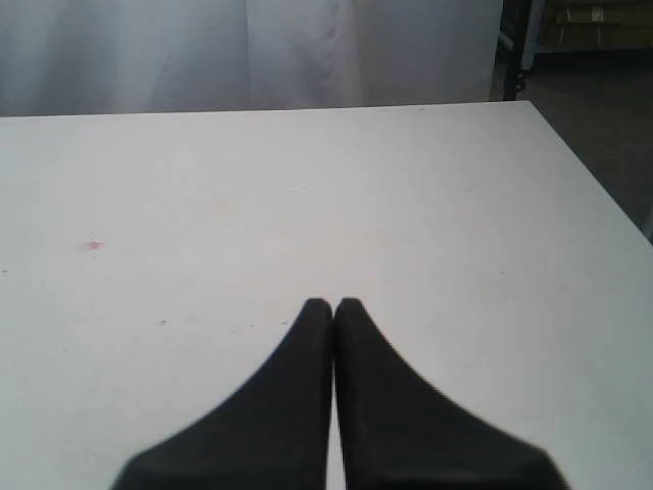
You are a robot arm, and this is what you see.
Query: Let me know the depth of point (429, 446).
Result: approximately 58 mm
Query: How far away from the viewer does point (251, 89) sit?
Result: approximately 802 mm
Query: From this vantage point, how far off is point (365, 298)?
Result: approximately 376 mm
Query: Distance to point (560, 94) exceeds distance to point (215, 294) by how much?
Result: approximately 1934 mm
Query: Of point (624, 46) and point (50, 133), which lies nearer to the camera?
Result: point (50, 133)
